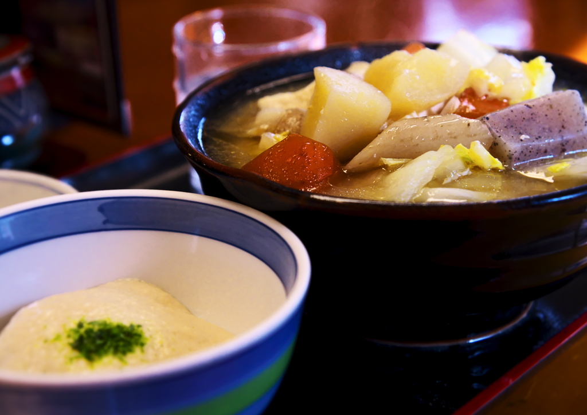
Report the depth value at the carrot slice at [296, 163]. I need it in millimeters.
311
What's the distance to the potato chunk at [416, 79] from the camera position? I need it in millimeters.
348
Where along the depth axis is the spot at [508, 293], counting from the camera? I need it in millimeters.
305
